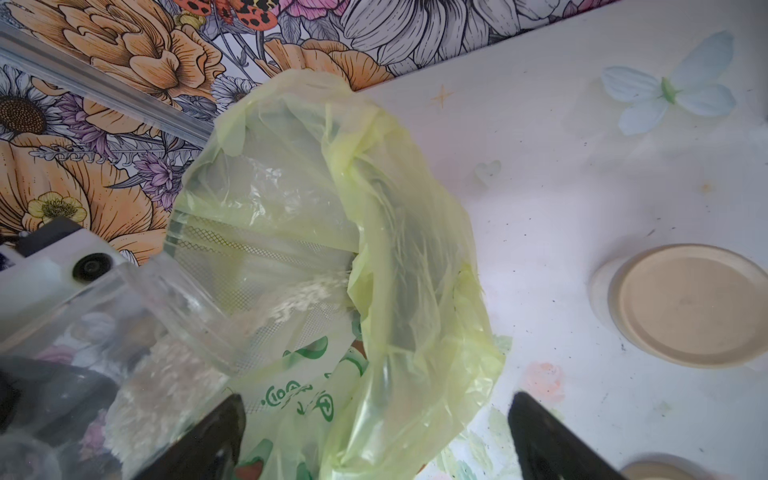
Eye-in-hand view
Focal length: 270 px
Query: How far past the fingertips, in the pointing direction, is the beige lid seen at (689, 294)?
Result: It's 96 mm.
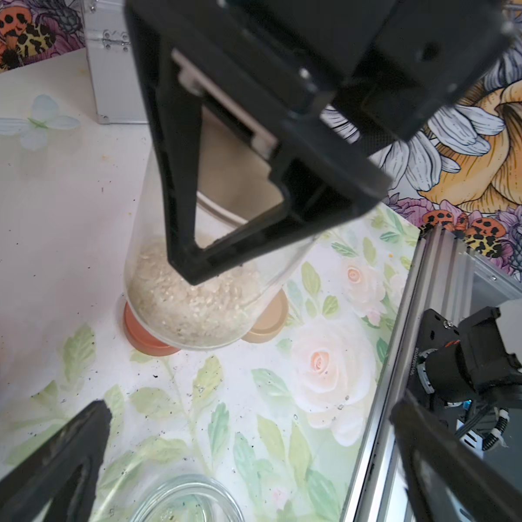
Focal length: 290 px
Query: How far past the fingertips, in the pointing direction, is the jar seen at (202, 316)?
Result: It's 69 mm.
